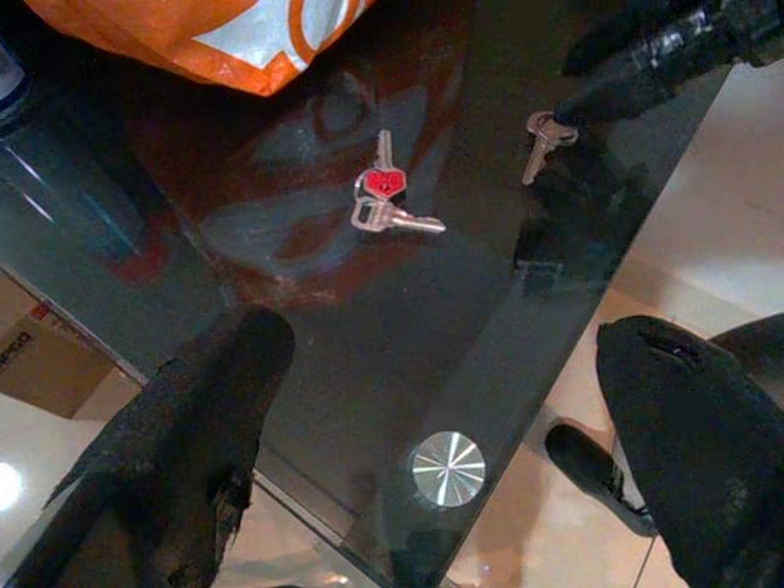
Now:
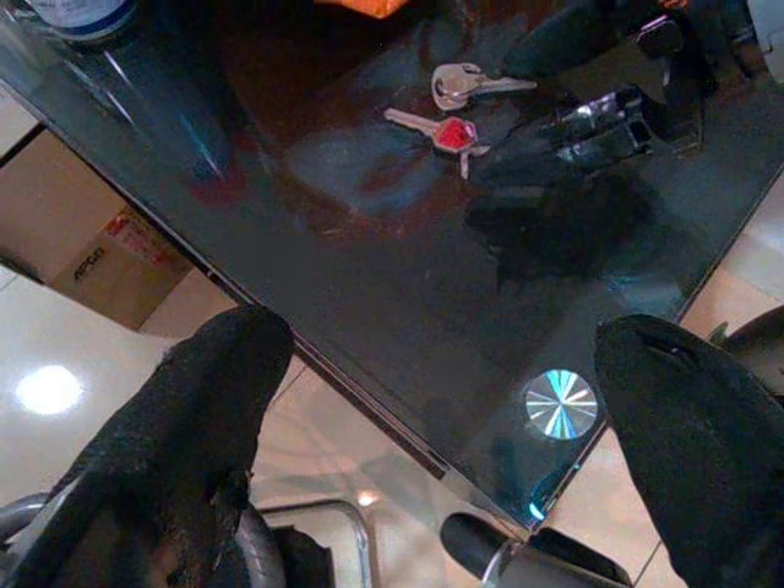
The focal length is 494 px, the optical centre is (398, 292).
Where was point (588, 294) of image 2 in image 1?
[474, 352]
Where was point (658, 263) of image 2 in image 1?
[542, 317]
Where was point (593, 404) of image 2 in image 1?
[480, 466]
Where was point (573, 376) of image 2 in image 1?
[460, 437]
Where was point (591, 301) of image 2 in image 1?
[477, 359]
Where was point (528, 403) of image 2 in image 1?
[415, 470]
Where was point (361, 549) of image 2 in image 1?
out of view
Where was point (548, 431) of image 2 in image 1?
[436, 499]
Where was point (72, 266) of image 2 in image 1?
out of view
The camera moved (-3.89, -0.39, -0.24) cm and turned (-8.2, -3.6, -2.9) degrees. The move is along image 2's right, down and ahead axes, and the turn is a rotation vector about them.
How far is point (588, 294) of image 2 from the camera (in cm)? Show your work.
Match in image 1: (474, 352)
Lens distortion: small
Corrected for the turn = (474, 352) rotated by (8.2, 3.6, 2.9) degrees = (504, 286)
Shift in x = 504 - 588 = -84 px
Pixels from centre = 504 - 398 = 106 px
Depth = (focal length × move right - pixels from centre × move ahead) / shift = (494 × (-3.89) - 106 × (-0.24)) / (-84) = (-1921.66 - (-25.44)) / (-84) = -1896.22 / (-84) = 22.6 cm
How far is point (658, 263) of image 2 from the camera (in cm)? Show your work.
Match in image 1: (542, 317)
Lens distortion: small
Corrected for the turn = (542, 317) rotated by (8.2, 3.6, 2.9) degrees = (577, 254)
Shift in x = 577 - 658 = -81 px
Pixels from centre = 577 - 398 = 179 px
Depth = (focal length × move right - pixels from centre × move ahead) / shift = (494 × (-3.89) - 179 × (-0.24)) / (-81) = (-1921.66 - (-42.96)) / (-81) = -1878.7 / (-81) = 23.2 cm
